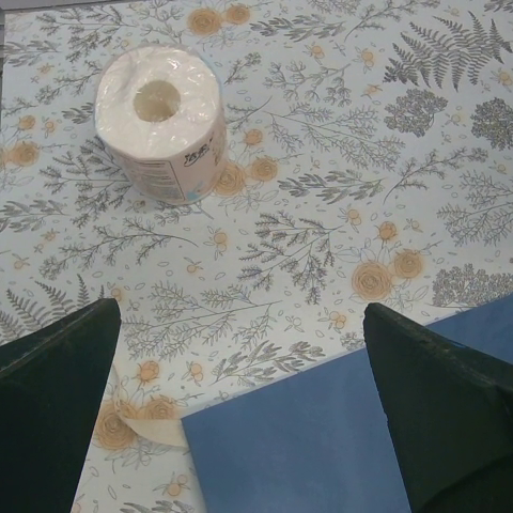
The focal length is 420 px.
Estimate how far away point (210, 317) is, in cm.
40.8
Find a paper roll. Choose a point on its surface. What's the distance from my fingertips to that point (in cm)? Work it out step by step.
Where the fingertips would meet: pixel (239, 311), depth ≈ 14.9 cm
Paper roll: pixel (160, 123), depth ≈ 34.1 cm
Ahead = object depth - fingertip depth = 34.1 - 14.9 = 19.2 cm
Right of the fingertips ≈ -6.6 cm
Down from the fingertips ≈ -13.0 cm
Total distance = √(ahead² + right² + down²) = √(19.2² + (-6.6)² + (-13.0)²) = 24.1 cm
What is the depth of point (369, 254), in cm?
42.1
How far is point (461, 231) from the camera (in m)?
0.43
